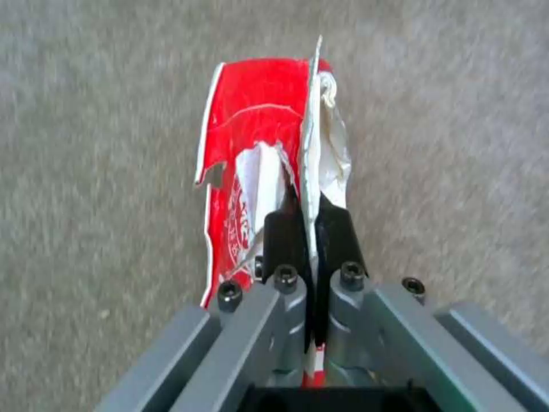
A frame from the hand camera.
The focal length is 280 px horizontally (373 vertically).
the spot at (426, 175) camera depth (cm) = 20
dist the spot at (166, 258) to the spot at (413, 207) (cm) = 16
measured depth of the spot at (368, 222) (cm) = 18
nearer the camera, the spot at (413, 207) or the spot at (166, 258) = spot at (166, 258)
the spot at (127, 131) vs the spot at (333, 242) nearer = spot at (333, 242)
